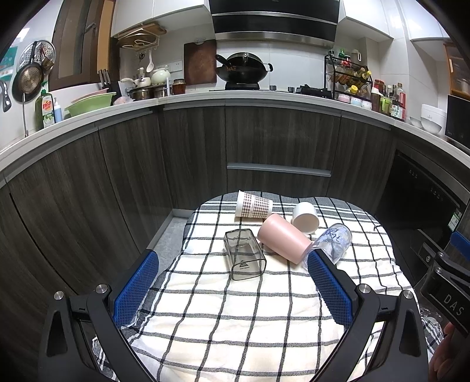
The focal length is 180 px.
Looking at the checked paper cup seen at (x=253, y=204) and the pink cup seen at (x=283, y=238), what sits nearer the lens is the pink cup.
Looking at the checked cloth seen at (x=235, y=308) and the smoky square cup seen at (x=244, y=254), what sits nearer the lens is the checked cloth.
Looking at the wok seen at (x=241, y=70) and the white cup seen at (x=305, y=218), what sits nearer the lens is the white cup.
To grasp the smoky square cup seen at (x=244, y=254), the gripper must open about 0.064 m.
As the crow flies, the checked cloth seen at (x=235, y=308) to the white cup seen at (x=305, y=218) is 0.260 m.
